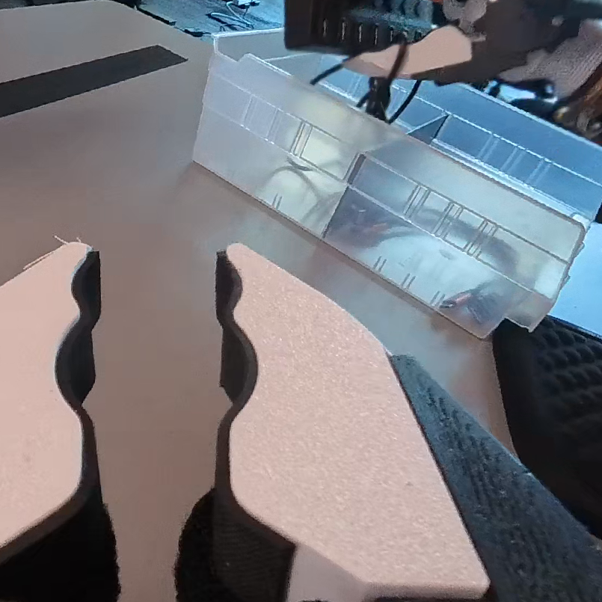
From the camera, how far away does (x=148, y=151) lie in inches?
19.09

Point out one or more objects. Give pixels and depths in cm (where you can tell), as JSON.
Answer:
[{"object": "hub", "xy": [344, 23], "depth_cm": 43.7}, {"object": "clear bin", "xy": [414, 193]}]

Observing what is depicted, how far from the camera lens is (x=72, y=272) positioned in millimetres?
106

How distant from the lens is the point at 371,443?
3.27 inches

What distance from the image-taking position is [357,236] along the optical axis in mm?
461

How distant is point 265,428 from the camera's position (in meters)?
0.082

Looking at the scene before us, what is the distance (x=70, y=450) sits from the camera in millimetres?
73

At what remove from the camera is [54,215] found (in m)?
0.365

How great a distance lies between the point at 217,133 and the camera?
0.478 metres
